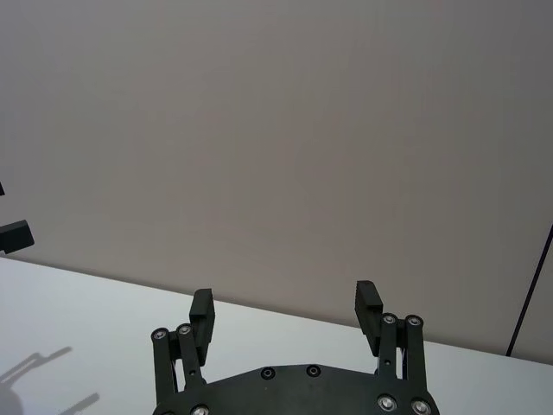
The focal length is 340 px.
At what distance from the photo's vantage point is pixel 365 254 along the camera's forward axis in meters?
0.412

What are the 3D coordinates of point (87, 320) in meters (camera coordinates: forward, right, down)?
(0.436, -0.247, 0.146)

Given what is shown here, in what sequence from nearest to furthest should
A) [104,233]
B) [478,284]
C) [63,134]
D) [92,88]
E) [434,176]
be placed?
1. [434,176]
2. [478,284]
3. [92,88]
4. [63,134]
5. [104,233]

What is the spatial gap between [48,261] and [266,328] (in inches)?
15.10

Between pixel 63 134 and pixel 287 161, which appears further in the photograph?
pixel 63 134

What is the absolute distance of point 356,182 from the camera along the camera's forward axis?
38.6 cm

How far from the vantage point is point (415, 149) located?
35.9cm

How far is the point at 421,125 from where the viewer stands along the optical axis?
350 mm

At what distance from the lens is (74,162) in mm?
472

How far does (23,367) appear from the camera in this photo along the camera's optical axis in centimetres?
36.7

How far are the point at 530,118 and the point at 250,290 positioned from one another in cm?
37.6

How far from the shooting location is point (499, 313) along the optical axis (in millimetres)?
397

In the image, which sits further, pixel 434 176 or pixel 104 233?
pixel 104 233

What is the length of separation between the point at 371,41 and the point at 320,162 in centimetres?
13.4

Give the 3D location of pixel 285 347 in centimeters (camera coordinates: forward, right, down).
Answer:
(40.5, 0.9, 16.7)

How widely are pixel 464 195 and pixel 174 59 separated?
0.359 meters

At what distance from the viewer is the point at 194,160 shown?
42.5cm

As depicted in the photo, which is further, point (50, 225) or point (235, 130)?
point (50, 225)

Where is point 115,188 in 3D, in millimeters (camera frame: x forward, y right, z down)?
(470, -226, -28)

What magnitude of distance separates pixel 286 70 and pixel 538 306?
0.388 meters

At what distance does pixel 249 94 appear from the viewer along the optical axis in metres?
0.382

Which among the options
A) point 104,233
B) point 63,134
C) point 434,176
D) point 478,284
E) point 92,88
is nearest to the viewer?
point 434,176

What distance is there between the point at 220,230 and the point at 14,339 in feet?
0.908
